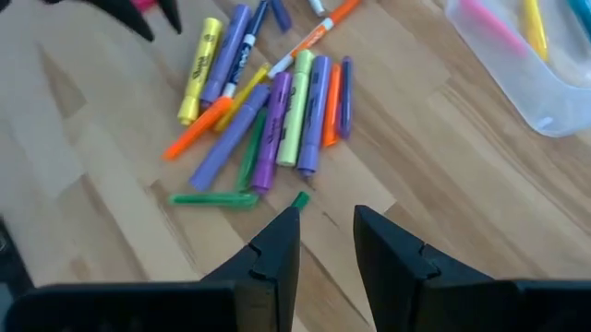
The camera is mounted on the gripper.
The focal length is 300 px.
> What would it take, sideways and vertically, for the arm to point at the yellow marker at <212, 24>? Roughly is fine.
Left: 4 inches / up: 3 inches.
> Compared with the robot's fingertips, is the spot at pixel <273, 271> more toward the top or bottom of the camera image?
Bottom.
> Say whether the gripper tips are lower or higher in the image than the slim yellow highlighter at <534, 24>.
Lower.
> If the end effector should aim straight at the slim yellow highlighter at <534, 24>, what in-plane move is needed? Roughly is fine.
Right: 9 inches / up: 3 inches.
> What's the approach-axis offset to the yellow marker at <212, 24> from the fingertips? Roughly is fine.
Approximately 10 inches.
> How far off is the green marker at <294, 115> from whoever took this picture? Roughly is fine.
Approximately 11 inches.
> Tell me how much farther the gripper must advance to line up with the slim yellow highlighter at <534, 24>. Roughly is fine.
Approximately 9 inches.
